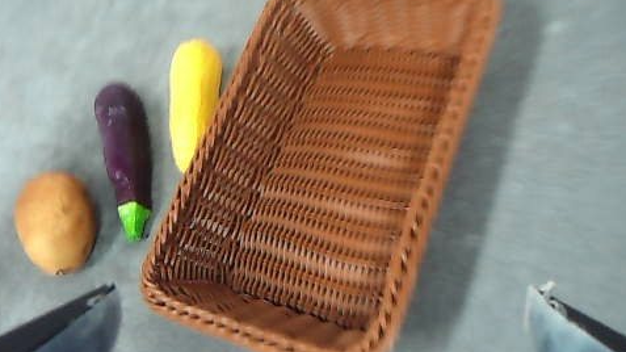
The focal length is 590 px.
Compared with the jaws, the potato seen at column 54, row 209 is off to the left.
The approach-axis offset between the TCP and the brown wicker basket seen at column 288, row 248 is 28.1 cm.
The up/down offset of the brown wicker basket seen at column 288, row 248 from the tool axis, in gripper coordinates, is 13.1 cm down.
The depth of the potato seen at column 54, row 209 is 48.6 cm.
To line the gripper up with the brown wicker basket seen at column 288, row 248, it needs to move 3.6 cm to the left.
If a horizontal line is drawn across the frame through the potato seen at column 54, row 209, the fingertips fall below it.
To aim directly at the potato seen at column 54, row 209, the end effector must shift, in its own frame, down.
